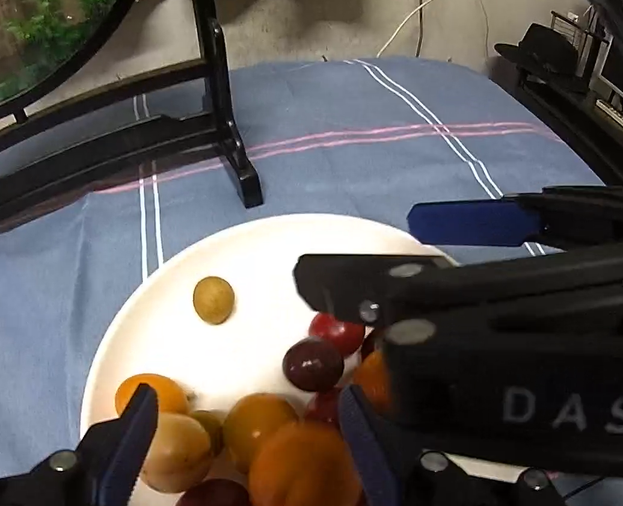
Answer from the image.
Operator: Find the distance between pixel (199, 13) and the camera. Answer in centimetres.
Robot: 23.6 cm.
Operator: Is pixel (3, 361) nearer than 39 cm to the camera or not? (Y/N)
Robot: Y.
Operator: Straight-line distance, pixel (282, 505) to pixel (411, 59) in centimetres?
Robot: 58.2 cm.
